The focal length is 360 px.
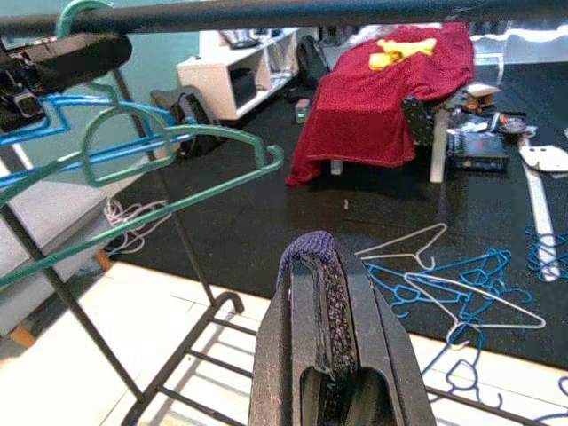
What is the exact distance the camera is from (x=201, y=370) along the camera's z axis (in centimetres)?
95.6

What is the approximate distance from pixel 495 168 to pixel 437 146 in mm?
260

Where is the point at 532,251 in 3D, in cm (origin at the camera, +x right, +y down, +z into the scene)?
(73.6, 11.7, 106.4)

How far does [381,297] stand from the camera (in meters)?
0.09

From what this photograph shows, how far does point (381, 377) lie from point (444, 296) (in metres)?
1.03

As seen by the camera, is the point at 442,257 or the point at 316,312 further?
the point at 442,257

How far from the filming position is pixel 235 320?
1062 mm

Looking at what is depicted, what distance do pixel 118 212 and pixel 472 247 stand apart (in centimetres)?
135.5

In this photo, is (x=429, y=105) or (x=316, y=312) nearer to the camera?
(x=316, y=312)

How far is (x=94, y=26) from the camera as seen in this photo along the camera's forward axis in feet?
0.82

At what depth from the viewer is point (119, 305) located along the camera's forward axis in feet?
3.88

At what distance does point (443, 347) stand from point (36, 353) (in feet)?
3.79

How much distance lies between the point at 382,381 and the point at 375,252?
3.723ft

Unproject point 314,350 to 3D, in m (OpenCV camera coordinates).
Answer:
(0.006, 0.027, 0.070)

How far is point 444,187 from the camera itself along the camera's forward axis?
1.37m

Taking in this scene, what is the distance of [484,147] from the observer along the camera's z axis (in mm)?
1413

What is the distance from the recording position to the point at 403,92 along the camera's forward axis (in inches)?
46.16

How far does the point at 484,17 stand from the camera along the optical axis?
0.17 metres

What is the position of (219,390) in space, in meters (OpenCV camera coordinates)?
(-0.164, 0.452, 0.907)

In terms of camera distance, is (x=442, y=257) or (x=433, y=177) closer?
(x=442, y=257)

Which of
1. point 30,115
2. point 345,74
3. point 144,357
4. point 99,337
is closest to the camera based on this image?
point 30,115

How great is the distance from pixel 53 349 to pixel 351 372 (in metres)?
1.29

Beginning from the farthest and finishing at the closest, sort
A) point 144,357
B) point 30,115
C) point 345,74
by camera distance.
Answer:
1. point 345,74
2. point 144,357
3. point 30,115
